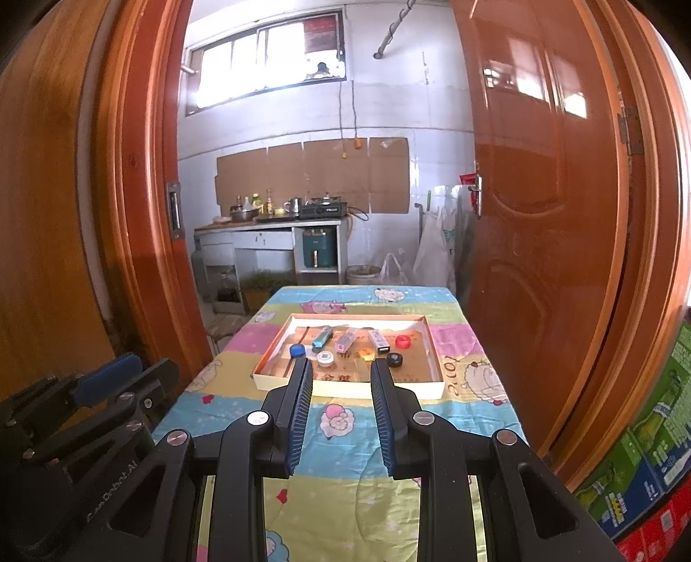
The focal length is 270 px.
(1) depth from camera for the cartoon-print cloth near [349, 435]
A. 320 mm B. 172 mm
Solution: A.
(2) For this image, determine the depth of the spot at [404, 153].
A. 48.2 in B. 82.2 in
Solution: B.
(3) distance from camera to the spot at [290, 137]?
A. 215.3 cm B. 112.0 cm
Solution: A.
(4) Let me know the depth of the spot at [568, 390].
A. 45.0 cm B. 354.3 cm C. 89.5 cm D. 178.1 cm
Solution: A.
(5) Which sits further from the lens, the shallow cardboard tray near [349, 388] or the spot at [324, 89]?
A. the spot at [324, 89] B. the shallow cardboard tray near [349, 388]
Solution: A.
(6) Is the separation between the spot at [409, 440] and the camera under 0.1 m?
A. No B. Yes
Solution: B.
